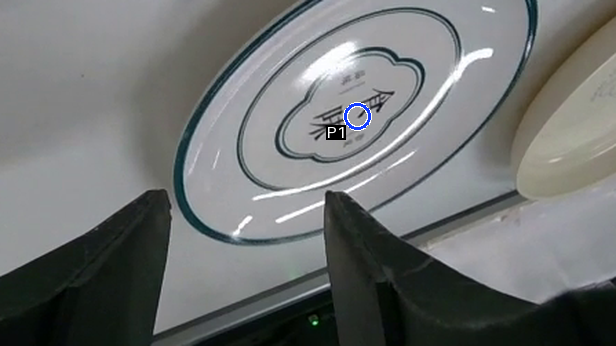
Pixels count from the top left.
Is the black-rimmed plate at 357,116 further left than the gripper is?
no

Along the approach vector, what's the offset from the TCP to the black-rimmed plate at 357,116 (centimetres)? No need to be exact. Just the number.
9

